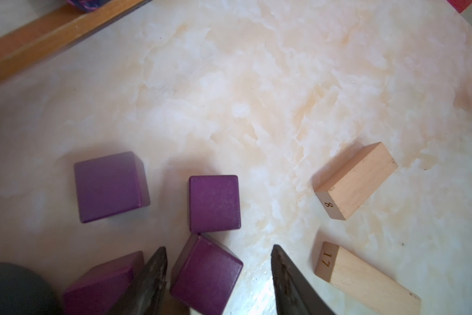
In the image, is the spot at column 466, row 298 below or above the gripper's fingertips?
The spot at column 466, row 298 appears below the gripper's fingertips in the image.
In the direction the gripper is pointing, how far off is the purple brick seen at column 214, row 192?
Close to 2.0 cm.
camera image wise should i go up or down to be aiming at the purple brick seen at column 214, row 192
Should be up.
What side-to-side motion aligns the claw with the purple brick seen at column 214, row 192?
Close to 0.2 cm to the left.
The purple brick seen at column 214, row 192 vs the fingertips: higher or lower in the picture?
In the picture, the purple brick seen at column 214, row 192 appears higher than the fingertips.
